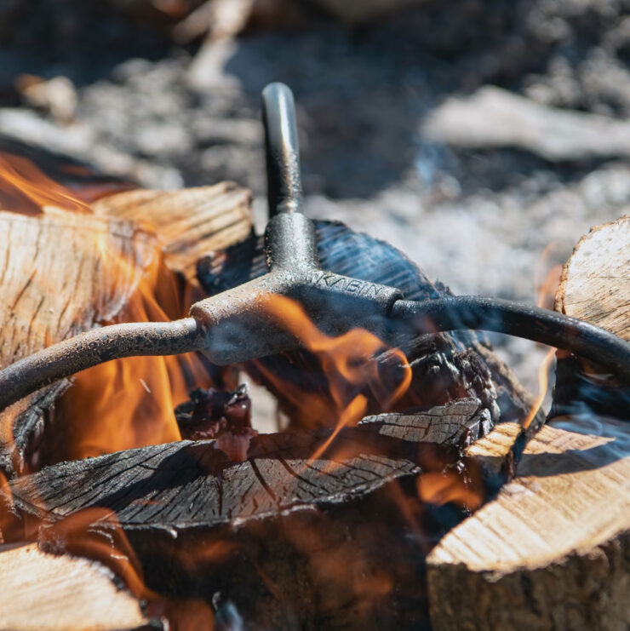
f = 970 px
1. Width of the black metal rod at (281, 151) please. I need it in m. Format: JSON
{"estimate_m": 0.014}
2. what is distance of the burnt black wood at (252, 480) to the camera
I need it in m. Format: JSON
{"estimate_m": 0.326}
3. What's the depth to the pale wood log at (186, 220)? I need it in m. Format: JSON
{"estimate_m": 0.476}
